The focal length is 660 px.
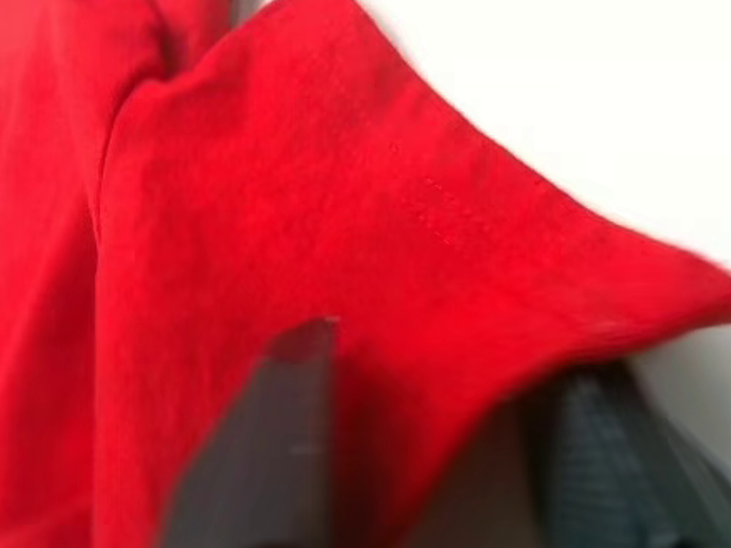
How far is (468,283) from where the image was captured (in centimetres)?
9.7

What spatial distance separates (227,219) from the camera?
119 millimetres

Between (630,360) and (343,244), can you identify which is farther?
(343,244)

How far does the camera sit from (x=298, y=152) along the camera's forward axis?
0.123 meters

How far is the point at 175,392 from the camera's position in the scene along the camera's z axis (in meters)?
0.099

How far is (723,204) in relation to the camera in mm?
90

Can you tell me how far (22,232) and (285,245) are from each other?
0.095 m

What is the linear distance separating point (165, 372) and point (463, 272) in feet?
0.158

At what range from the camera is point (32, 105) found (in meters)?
0.191

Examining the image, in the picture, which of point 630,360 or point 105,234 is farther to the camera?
point 105,234

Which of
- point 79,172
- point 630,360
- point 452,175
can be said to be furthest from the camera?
point 79,172

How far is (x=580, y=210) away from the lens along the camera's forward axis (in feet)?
0.319

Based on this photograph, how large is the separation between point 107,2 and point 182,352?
0.345 feet

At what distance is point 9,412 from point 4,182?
9.1 centimetres

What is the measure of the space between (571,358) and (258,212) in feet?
0.215

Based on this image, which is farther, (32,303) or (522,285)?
(32,303)

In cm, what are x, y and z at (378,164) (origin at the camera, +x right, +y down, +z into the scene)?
(0.2, -1.9, 11.6)

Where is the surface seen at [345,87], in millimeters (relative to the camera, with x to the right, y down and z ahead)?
(-4, -36, 126)

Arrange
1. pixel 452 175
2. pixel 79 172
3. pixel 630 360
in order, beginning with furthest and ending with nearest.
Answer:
pixel 79 172 → pixel 452 175 → pixel 630 360

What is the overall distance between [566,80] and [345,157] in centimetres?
4.1

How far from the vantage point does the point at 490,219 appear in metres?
0.103

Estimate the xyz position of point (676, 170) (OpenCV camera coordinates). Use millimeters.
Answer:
(45, -15, 95)

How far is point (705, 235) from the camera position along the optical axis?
0.089 meters
